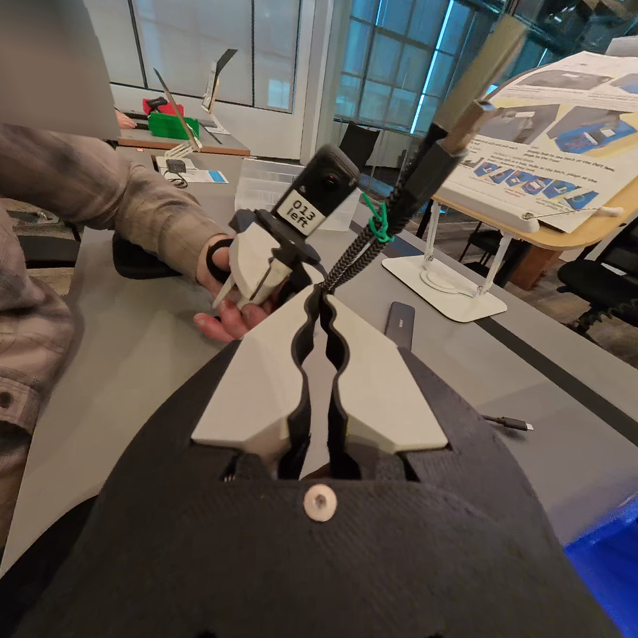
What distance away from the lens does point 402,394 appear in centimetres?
7.6

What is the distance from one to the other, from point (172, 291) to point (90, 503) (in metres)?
0.282

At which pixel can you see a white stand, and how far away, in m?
(449, 286), 0.533 m

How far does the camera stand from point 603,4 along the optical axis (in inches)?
123.93

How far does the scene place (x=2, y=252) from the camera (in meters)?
0.227

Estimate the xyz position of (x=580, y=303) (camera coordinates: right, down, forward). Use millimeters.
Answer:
(2360, -140, 2420)

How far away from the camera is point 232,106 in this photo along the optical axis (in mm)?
4371

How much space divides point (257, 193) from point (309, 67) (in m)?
5.415

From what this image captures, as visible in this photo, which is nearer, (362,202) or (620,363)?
(620,363)

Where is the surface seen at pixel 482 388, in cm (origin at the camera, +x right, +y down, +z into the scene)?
(21.3, 9.0, 34.7)

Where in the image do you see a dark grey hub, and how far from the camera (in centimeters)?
(400, 324), 40.7 centimeters

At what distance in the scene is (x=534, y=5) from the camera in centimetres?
297.3

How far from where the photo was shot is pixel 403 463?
6.0 cm

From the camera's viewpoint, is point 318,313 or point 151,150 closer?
point 318,313

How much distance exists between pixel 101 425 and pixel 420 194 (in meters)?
0.306

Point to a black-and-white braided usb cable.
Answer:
(355,255)

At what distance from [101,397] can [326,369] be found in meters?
0.233

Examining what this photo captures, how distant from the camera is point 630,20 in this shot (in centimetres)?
309.3

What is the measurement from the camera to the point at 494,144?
0.453 metres

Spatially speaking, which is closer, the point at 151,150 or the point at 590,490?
the point at 590,490
